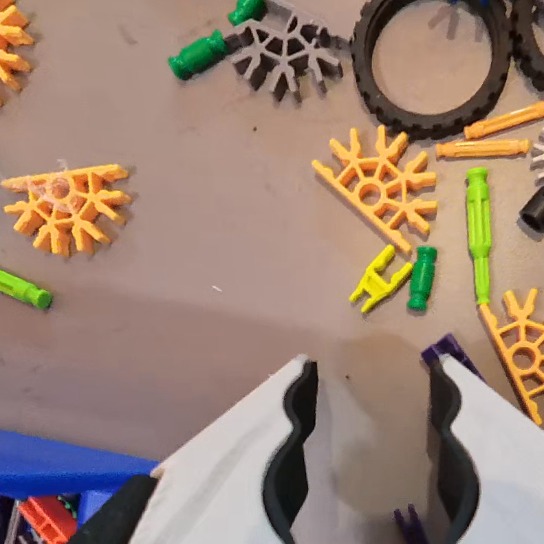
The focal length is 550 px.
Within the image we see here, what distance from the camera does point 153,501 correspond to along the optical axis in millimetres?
87

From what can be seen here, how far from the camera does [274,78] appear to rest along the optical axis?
0.180 m

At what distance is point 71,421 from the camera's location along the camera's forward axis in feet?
0.602

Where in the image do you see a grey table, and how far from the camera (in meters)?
(217,334), 0.176 meters

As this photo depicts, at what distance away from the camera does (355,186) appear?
0.566 feet

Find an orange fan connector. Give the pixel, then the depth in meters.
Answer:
[539,355], 0.141 meters

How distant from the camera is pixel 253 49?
0.183 metres
